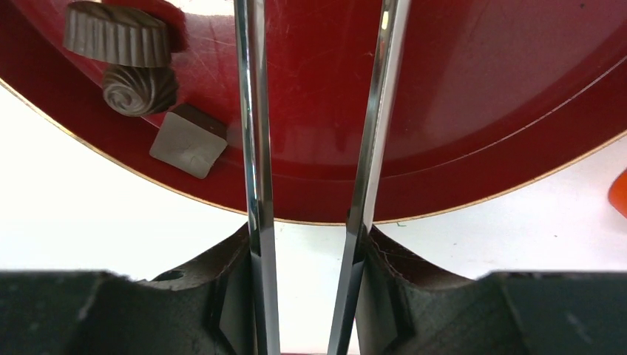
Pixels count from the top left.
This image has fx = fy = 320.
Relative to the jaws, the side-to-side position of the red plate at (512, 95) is 9.5 centimeters to the right.
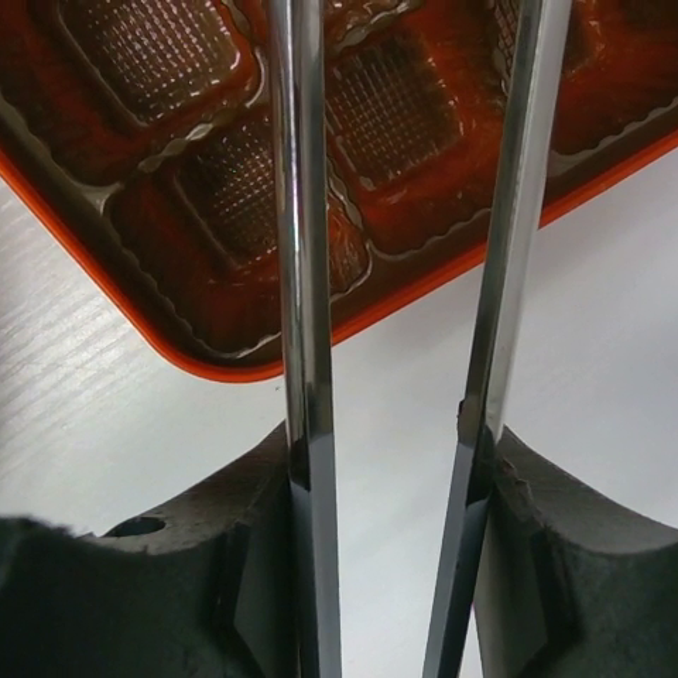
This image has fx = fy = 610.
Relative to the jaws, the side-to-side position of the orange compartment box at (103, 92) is 6.9 centimeters to the left.
